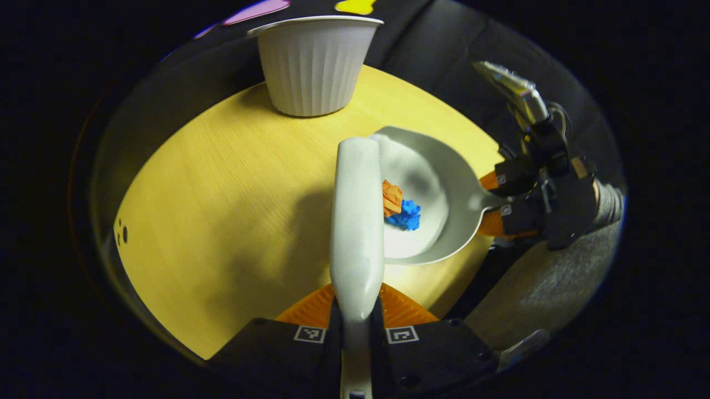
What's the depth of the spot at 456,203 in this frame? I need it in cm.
25.5
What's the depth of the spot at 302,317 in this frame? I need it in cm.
8.2
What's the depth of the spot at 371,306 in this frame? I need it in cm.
9.7
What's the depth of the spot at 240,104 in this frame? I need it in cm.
33.7
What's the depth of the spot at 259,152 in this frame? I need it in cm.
28.9
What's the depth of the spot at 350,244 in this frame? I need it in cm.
11.1
